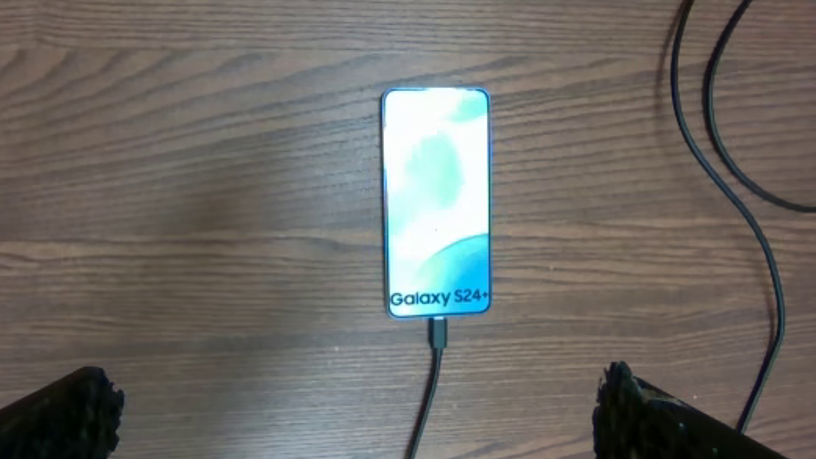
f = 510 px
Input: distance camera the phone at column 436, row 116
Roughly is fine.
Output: Approximately 35 centimeters.
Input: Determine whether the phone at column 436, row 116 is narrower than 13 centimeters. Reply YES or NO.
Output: YES.
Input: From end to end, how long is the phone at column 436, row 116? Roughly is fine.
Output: Roughly 16 centimeters at its longest.
